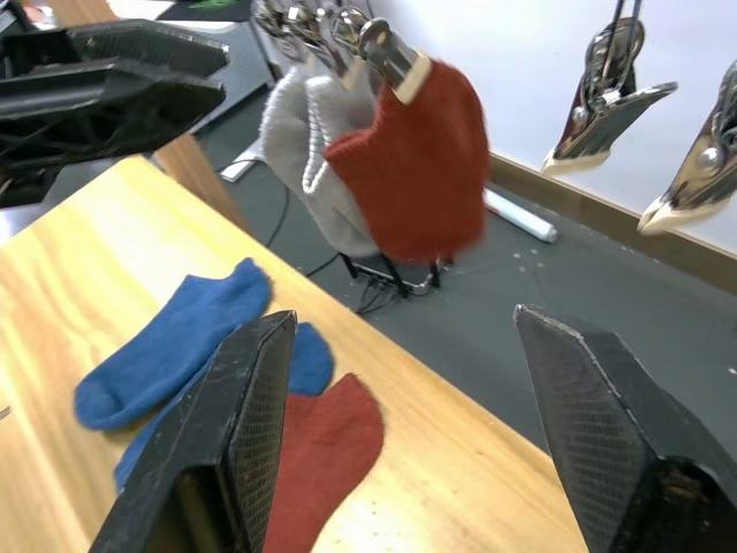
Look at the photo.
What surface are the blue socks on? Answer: They are on a light wooden tabletop.
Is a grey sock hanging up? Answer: Yes, a grey sock is hanging from a clip.
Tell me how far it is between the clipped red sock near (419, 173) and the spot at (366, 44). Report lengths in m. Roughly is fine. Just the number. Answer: 0.08
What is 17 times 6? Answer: 17 times 6 is 102.
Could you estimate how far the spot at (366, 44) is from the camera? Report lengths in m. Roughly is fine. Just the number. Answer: 0.19
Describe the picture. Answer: Black gripper fingers are above a wooden table with blue and red socks on it, while a red sock and a grey sock hang from metal clips nearby.
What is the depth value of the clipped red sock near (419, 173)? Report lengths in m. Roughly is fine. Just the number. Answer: 0.25
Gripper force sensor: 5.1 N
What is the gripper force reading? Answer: 5.1 N
